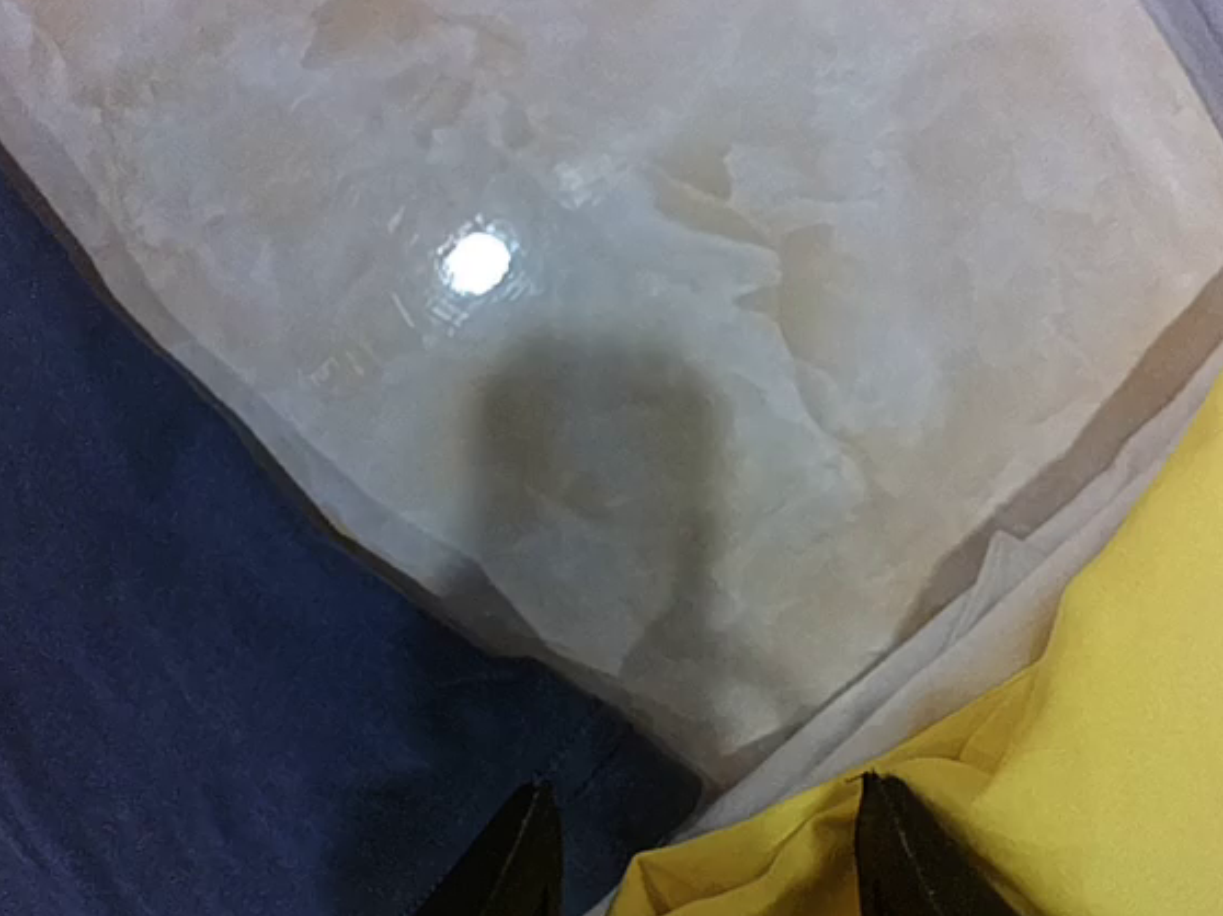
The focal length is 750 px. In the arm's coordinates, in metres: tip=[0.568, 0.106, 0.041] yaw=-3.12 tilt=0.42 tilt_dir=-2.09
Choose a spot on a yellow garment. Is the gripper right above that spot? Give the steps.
Yellow garment: pixel (1175, 785)
Going straight down, the gripper lands at: (670, 731)
Error right in the image ≈ 0.075 m
Error up in the image ≈ -0.007 m
Image right, in the arm's axes = (cos(yaw), sin(yaw)) = (cos(-3.12), sin(-3.12)) = (-1.000, -0.022)
Image up, in the arm's axes = (-sin(yaw), cos(yaw)) = (0.022, -1.000)
Move = error right * image right + error up * image up = 0.075 * (-1.000, -0.022) + (-0.007) * (0.022, -1.000) = (-0.075, 0.005) m
New position = tip + move = (0.568, 0.106) + (-0.075, 0.005) = (0.493, 0.111) m
Distance to move = sqrt((-0.075)^2 + 0.005^2) = 0.075 m
Lined up (within 0.02 m)? 0.075 >= 0.02, so no
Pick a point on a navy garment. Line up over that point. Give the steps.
Navy garment: pixel (250, 752)
Going straight down, the gripper lands at: (670, 731)
Error right in the image ≈ -0.073 m
Error up in the image ≈ 0.000 m
Image right, in the arm's axes = (cos(yaw), sin(yaw)) = (cos(-3.12), sin(-3.12)) = (-1.000, -0.022)
Image up, in the arm's axes = (-sin(yaw), cos(yaw)) = (0.022, -1.000)
Move = error right * image right + error up * image up = -0.073 * (-1.000, -0.022) + 0.000 * (0.022, -1.000) = (0.073, 0.002) m
New position = tip + move = (0.568, 0.106) + (0.073, 0.002) = (0.641, 0.108) m
Distance to move = sqrt(0.073^2 + 0.002^2) = 0.073 m
Lined up to begin with (within 0.02 m)? 0.073 >= 0.02, so no
